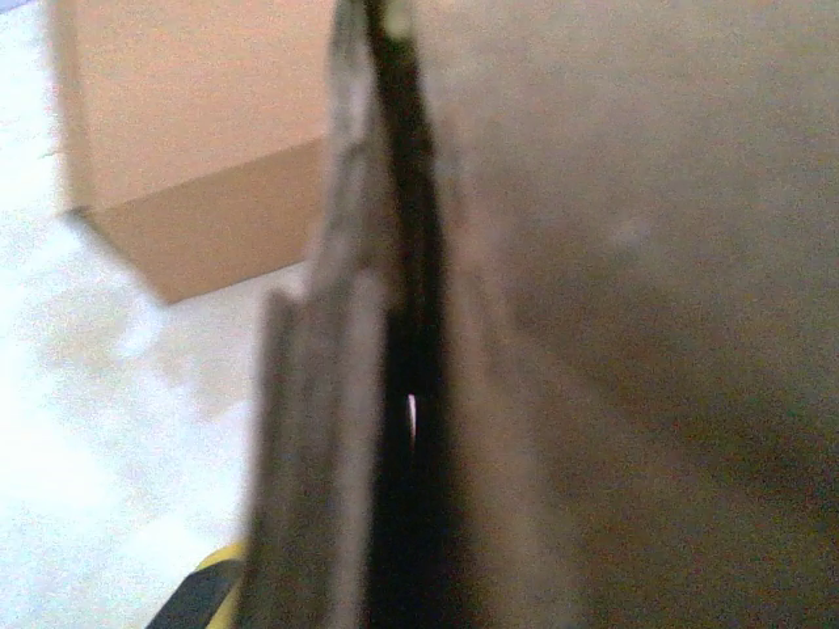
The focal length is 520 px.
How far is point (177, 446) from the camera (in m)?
0.172
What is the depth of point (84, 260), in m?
0.206
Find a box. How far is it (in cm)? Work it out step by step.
Pixel: (193, 101)
Opposite edges: (66, 150), (321, 150)
Size in pixels = 321 - 66 = 255 px
True size ≈ 8.1 cm
Distance = focal length · true size / size in pixels = 520 · 8.1 / 255 = 16.5 cm
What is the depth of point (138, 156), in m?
0.158
